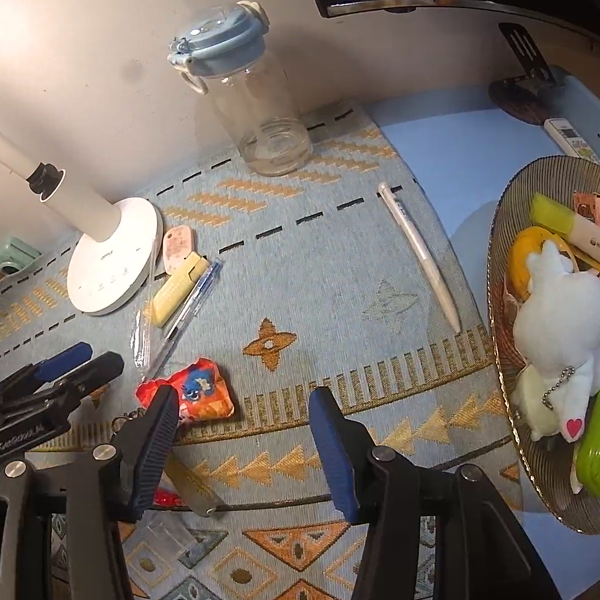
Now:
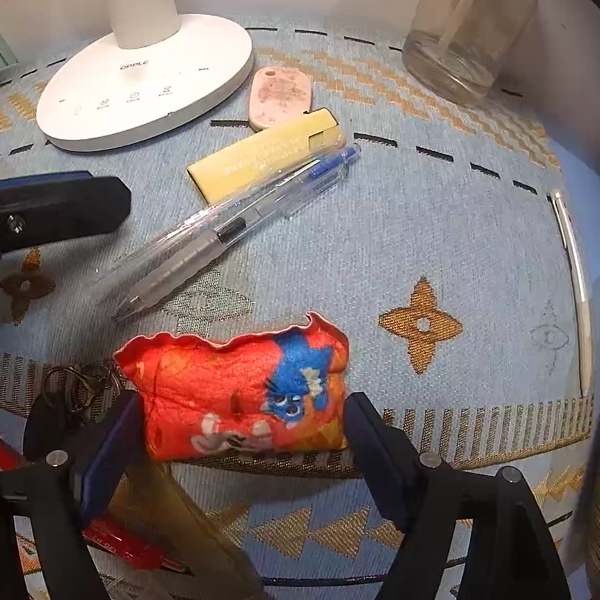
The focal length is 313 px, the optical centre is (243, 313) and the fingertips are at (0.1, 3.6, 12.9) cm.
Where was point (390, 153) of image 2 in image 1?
[240, 251]
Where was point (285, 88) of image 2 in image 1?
[177, 244]
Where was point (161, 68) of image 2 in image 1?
[119, 254]
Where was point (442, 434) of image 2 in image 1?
[298, 400]
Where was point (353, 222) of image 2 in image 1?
[223, 306]
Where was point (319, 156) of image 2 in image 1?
[198, 279]
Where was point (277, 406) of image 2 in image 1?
[188, 396]
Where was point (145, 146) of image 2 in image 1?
[128, 303]
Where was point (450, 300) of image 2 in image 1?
[285, 323]
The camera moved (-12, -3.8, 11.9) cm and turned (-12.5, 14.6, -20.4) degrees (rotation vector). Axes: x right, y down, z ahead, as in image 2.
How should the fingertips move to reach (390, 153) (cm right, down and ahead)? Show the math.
Same point in image 1: (240, 251)
Lens distortion: too large to triangulate
Estimated depth ≈ 13.9 cm
Right of the camera ≈ 7.9 cm
Down from the camera ≈ -8.6 cm
Offset = (right, down, depth) − fingertips = (7.9, -8.6, 13.9) − (0.1, 3.6, 12.9) = (7.8, -12.2, 1.0) cm
Would the fingertips close on that exact spot? no
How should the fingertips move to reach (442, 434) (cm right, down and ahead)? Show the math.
Same point in image 1: (298, 400)
Lens distortion: too large to triangulate
Estimated depth ≈ 11.1 cm
Right of the camera ≈ 8.9 cm
Down from the camera ≈ 5.4 cm
Offset = (right, down, depth) − fingertips = (8.9, 5.4, 11.1) − (0.1, 3.6, 12.9) = (8.8, 1.8, -1.8) cm
Would the fingertips close on that exact spot? no
